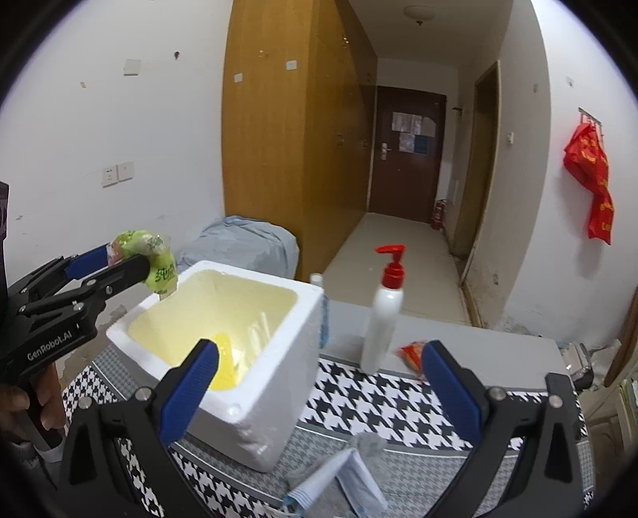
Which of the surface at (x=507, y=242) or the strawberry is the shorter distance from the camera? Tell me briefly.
This image doesn't seem to have a strawberry in it.
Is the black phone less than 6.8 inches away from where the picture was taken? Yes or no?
No black phone in view, so I can't say.
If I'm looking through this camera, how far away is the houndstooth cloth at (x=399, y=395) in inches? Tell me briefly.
12.3 inches or so.
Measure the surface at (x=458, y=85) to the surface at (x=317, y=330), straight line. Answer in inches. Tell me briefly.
Around 155.0 inches, point to point.
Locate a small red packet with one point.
(x=413, y=353)
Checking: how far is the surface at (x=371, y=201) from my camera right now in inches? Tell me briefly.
Depth: 144.3 inches.
